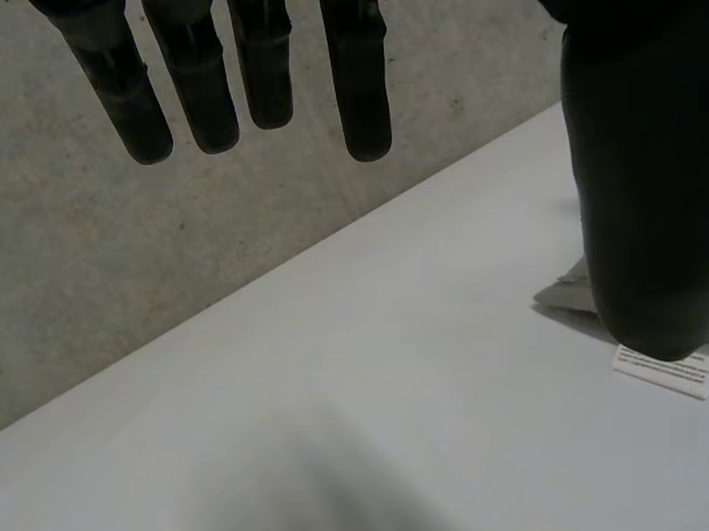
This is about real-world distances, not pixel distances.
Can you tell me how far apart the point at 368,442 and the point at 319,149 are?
446mm

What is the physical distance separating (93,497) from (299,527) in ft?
0.624

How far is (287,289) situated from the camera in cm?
58.2

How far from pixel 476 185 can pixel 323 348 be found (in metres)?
0.313

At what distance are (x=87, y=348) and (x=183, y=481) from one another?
30.3 centimetres

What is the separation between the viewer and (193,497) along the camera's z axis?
33.2 cm

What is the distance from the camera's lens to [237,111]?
619mm

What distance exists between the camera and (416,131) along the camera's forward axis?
732 millimetres

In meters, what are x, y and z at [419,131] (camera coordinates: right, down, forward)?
(0.091, -0.189, 0.734)

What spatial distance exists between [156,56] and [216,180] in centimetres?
14.7

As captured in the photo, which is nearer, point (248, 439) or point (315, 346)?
point (248, 439)

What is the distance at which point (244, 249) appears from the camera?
2.125 feet

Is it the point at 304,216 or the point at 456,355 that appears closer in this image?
the point at 456,355

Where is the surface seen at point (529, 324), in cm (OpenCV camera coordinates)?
(11.7, 3.9, 34.9)

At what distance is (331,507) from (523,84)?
72.1 centimetres

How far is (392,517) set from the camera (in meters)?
0.256

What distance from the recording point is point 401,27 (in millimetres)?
700

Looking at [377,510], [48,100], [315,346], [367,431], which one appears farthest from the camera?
[48,100]

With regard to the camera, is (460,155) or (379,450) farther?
(460,155)

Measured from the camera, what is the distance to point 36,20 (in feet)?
1.706

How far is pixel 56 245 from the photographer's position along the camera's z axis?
0.556m

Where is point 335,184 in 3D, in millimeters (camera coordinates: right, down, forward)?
(-25, -107, 689)

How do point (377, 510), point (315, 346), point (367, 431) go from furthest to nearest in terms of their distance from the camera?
point (315, 346)
point (367, 431)
point (377, 510)
